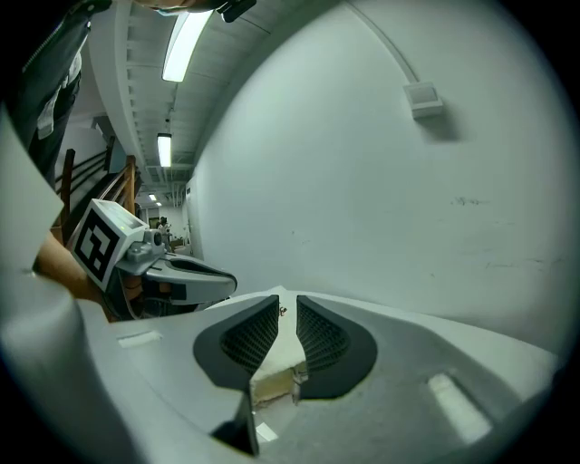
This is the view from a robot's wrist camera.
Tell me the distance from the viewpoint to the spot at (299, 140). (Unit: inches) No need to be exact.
Maybe 19 inches.
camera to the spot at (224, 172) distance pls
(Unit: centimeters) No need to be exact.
About 109 centimeters from the camera.
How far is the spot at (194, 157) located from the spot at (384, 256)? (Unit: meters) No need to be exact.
My estimate is 3.40 meters.
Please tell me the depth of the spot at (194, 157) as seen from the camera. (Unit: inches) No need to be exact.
Estimated at 92 inches.
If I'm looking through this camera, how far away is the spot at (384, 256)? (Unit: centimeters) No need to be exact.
About 34 centimeters from the camera.
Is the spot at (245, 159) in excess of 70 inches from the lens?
No.
